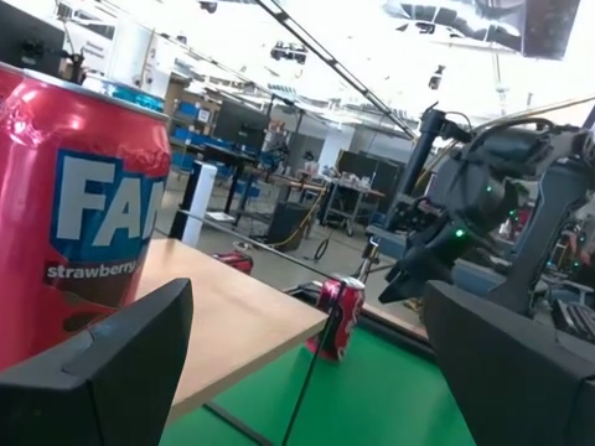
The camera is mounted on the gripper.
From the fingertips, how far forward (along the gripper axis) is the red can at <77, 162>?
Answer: 3cm.
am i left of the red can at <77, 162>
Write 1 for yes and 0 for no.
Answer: 0
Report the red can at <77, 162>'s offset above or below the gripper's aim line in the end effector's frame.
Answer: Up: 3cm.
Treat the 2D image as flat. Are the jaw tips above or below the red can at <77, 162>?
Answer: Below.
